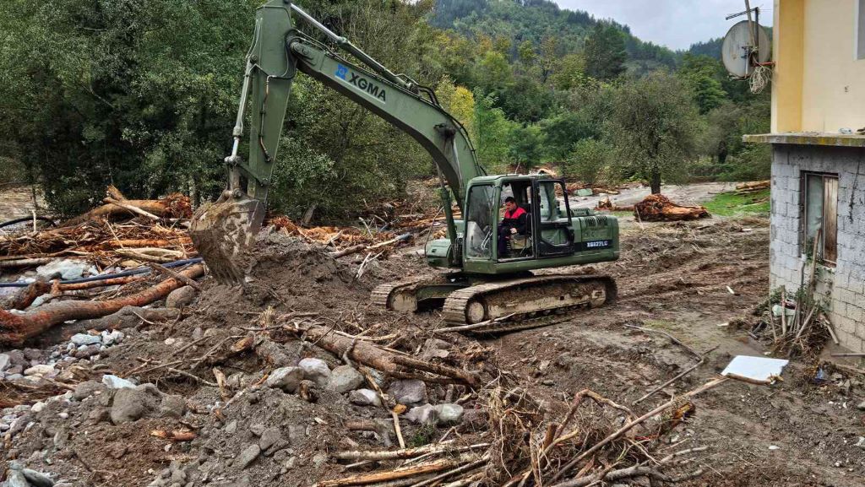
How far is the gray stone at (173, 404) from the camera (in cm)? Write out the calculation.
Edges: (158, 406), (187, 406)
Real size ≈ 28.0 cm
Apparent size = 187 - 158 = 29 px
Focal length ≈ 760 px
Depth = focal length · real size / apparent size = 760 · 28.0 / 29 = 733.8 cm
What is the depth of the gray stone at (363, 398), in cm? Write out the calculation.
Edges: (348, 396), (381, 399)
Real size ≈ 32.7 cm
Apparent size = √((381 - 348)² + (399 - 396)²) = 33 px
Depth = focal length · real size / apparent size = 760 · 32.7 / 33 = 753.1 cm
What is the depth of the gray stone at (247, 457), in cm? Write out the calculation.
Edges: (235, 466), (259, 446)
Real size ≈ 25.9 cm
Apparent size = √((259 - 235)² + (466 - 446)²) = 31 px
Depth = focal length · real size / apparent size = 760 · 25.9 / 31 = 635.0 cm
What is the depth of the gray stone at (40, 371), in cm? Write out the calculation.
Edges: (24, 370), (56, 372)
Real size ≈ 39.7 cm
Apparent size = √((56 - 24)² + (372 - 370)²) = 32 px
Depth = focal length · real size / apparent size = 760 · 39.7 / 32 = 942.9 cm
